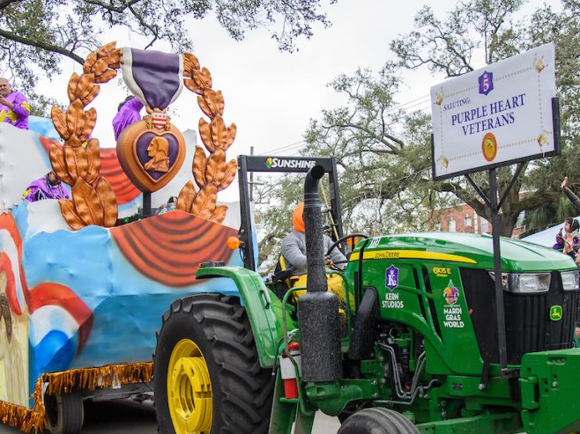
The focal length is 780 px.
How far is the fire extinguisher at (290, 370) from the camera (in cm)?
509.0
